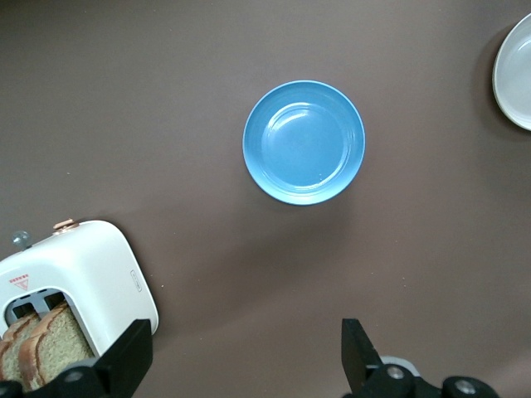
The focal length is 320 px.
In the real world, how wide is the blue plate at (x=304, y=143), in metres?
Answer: 0.198 metres
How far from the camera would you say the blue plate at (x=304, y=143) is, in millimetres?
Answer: 536 millimetres
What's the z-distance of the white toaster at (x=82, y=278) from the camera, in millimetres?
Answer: 407 millimetres
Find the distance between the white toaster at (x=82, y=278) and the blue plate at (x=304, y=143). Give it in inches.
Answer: 14.9 inches
